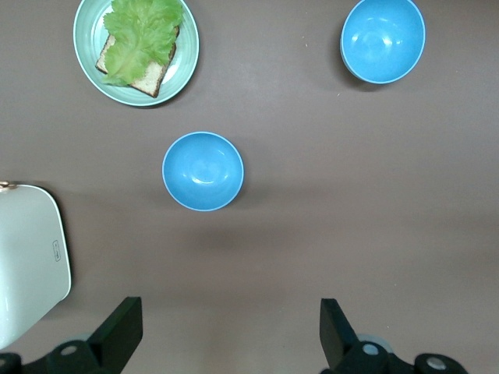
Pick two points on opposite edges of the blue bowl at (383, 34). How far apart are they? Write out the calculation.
True size ≈ 13.0 cm
Edge pixels: (341, 42), (424, 42)
Size in the image = 424 - 341 = 83 px
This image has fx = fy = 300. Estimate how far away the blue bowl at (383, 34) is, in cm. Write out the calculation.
Distance = focal length · true size / size in the image = 300 · 13.0 / 83 = 47.0 cm
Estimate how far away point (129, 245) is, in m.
0.58
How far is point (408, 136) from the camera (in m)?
0.55
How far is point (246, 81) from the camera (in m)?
0.52
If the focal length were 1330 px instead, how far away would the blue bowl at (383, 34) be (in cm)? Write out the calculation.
Distance = focal length · true size / size in the image = 1330 · 13.0 / 83 = 208.3 cm
